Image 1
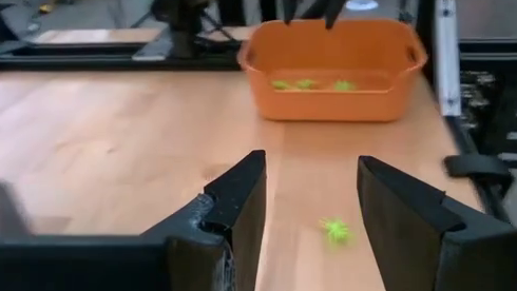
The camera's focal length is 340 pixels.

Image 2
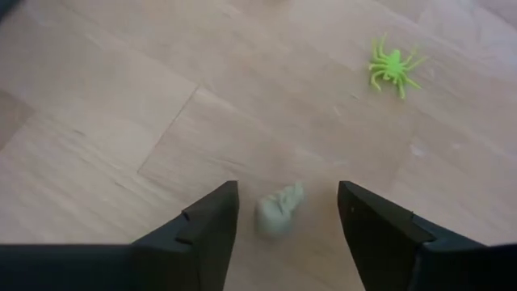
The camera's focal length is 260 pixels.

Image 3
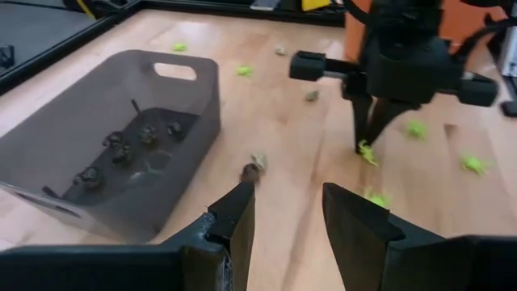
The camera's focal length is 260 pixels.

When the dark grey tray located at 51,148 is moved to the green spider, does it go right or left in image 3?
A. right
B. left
A. right
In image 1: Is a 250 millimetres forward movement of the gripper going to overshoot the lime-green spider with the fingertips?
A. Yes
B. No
A. Yes
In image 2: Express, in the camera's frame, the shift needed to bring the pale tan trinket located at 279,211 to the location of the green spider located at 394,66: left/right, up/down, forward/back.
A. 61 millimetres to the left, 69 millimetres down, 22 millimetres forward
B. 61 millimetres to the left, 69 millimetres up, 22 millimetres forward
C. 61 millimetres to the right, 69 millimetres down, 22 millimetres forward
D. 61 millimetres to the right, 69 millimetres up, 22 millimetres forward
D. 61 millimetres to the right, 69 millimetres up, 22 millimetres forward
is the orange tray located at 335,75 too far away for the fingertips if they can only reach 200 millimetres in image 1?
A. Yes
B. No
A. Yes
